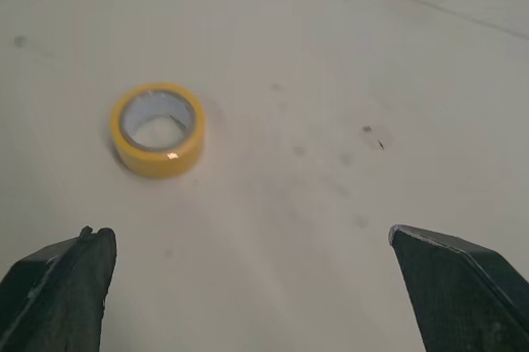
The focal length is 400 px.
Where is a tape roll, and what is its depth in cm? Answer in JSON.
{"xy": [163, 99], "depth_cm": 21.1}
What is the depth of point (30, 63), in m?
0.226
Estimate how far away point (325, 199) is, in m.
0.200
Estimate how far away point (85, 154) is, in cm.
20.2
